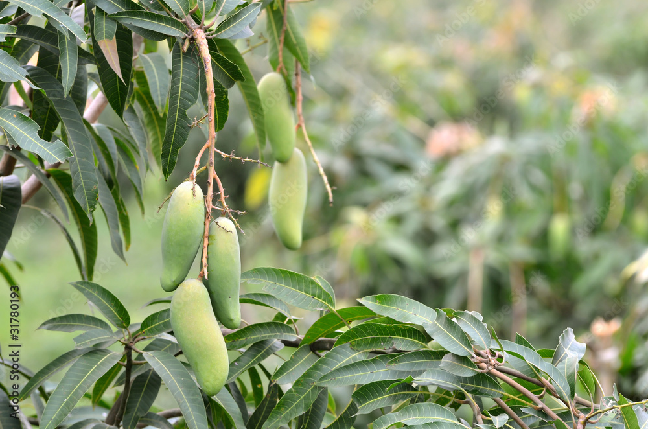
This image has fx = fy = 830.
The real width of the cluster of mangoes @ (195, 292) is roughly 3.3 in.
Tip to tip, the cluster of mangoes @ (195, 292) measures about 9.3 in.
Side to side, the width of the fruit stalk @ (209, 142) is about 0.3 in.
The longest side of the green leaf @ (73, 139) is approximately 7.5 in.
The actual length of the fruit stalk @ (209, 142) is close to 10.7 in.
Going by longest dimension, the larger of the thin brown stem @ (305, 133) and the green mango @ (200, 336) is the thin brown stem.
